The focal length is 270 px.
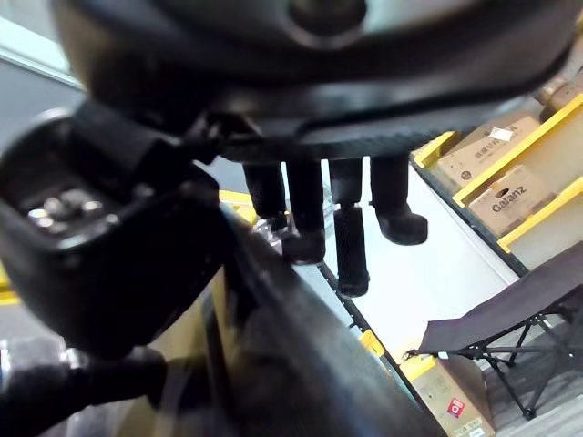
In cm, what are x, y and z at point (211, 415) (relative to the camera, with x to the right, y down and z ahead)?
(-2.4, 5.4, 7.8)

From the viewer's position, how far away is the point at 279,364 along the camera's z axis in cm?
6.9

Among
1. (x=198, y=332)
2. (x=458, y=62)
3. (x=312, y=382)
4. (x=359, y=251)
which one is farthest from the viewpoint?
(x=359, y=251)

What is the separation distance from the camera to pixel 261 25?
44 millimetres

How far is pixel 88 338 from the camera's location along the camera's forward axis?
74mm

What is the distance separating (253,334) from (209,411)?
0.027 meters

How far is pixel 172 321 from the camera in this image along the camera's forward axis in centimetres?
8.9

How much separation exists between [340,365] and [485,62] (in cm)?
7.1

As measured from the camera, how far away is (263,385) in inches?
2.77

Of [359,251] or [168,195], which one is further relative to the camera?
[359,251]

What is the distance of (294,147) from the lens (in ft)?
0.225

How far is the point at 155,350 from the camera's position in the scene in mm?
101

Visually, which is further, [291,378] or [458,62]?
[291,378]

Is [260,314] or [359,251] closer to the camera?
[260,314]

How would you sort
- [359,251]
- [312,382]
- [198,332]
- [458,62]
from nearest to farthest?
1. [458,62]
2. [312,382]
3. [198,332]
4. [359,251]

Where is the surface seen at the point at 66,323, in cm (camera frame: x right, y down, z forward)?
(-5.9, 2.5, 7.0)

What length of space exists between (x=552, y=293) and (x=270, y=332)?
1.684m

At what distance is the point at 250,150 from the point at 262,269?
34 mm

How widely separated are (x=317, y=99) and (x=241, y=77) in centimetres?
1.4

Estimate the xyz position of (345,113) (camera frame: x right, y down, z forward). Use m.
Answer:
(0.010, -0.023, 0.056)

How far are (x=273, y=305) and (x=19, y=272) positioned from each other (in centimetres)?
6.0

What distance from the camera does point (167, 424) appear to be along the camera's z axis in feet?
0.275

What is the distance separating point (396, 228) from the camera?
121mm
